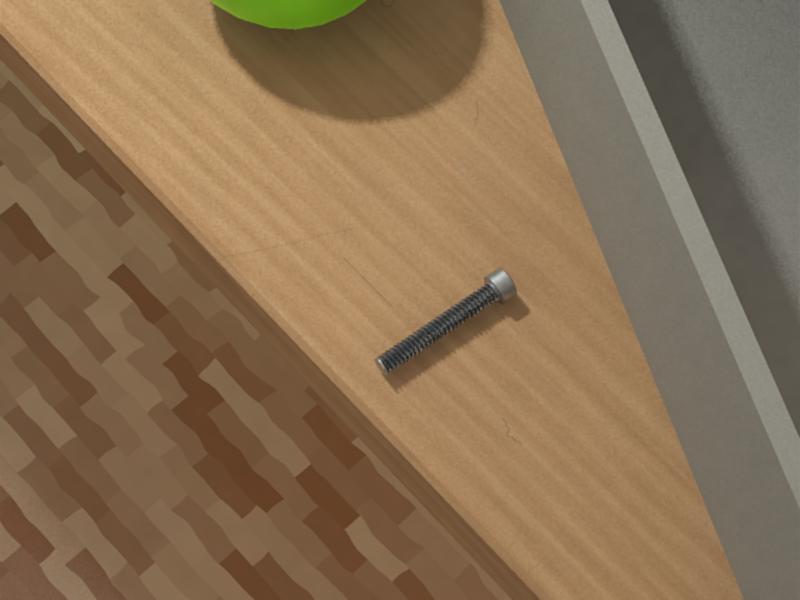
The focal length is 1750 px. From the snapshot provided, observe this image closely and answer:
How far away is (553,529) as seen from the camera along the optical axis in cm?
46.1

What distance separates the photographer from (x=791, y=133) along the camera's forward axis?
50.5cm

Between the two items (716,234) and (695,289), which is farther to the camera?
(716,234)

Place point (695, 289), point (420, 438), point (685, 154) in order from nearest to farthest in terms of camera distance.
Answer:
point (695, 289) < point (420, 438) < point (685, 154)

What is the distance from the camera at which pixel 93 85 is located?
518mm

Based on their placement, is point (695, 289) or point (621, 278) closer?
point (695, 289)

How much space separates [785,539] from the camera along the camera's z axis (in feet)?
1.32

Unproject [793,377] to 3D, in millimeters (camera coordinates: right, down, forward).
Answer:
(107, 21, 475)

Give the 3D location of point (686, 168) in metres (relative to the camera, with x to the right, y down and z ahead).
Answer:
(0.082, -0.038, 0.501)

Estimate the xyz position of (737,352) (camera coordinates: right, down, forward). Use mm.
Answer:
(77, 12, 400)

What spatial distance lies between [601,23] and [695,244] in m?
0.06

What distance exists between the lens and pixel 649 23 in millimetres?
521

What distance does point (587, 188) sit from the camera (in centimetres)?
48.9

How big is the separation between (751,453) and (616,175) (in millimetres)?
86

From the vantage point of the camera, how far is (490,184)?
503mm

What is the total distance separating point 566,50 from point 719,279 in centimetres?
9.1

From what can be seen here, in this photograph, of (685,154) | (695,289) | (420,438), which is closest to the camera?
(695,289)

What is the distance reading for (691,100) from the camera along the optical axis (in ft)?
1.67

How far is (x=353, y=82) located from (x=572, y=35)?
8.4 cm

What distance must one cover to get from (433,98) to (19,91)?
34.41 inches

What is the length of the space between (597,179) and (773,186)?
5.8cm

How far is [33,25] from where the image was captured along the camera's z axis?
1.727 ft

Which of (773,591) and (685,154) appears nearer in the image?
(773,591)
